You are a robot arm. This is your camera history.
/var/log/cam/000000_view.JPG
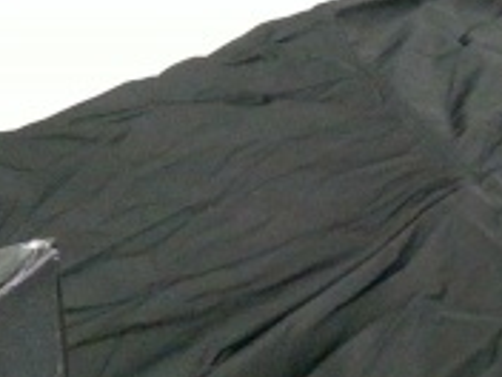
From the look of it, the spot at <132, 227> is 292 millimeters from the camera.
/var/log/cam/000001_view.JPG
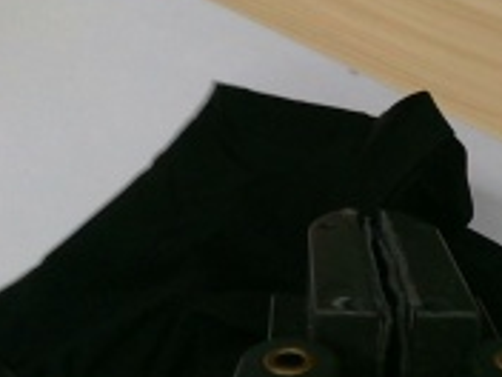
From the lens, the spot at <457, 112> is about 251 millimeters away.
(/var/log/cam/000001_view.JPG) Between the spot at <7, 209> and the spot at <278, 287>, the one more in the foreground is the spot at <278, 287>.
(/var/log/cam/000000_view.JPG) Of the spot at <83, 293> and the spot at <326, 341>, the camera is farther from the spot at <83, 293>.
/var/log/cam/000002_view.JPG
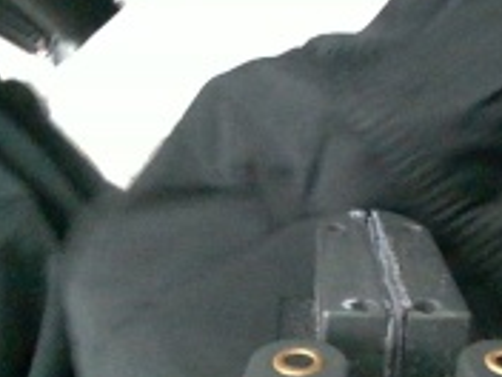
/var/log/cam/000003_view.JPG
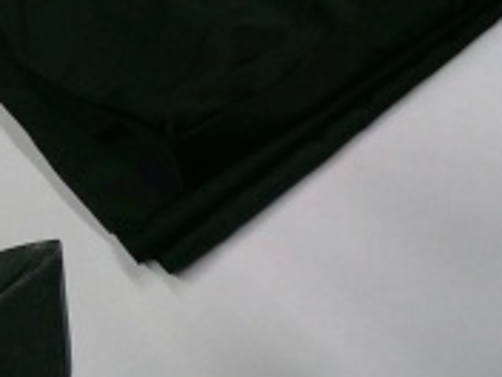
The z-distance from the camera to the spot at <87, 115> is 223 millimeters.
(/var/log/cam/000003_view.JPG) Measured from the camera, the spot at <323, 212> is 172 millimeters away.
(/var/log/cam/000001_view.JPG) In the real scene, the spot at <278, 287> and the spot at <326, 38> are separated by 135 millimeters, point to point.
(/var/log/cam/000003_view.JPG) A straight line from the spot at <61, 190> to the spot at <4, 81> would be 72 millimeters long.
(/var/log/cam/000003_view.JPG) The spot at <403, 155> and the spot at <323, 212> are 29 millimeters apart.
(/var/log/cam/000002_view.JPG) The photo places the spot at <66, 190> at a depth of 298 millimeters.
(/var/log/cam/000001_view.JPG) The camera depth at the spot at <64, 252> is 220 millimeters.
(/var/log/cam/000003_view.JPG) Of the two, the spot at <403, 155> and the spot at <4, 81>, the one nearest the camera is the spot at <403, 155>.
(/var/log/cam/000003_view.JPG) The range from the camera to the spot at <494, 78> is 187 millimeters.
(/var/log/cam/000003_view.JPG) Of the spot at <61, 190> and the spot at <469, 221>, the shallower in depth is the spot at <469, 221>.
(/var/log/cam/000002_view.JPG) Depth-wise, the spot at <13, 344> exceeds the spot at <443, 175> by 108 millimeters.
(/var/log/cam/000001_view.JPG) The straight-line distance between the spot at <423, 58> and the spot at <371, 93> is 48 millimeters.
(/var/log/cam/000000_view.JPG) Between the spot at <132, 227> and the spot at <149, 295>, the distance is 43 millimeters.
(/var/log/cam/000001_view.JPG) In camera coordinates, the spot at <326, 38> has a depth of 286 millimeters.
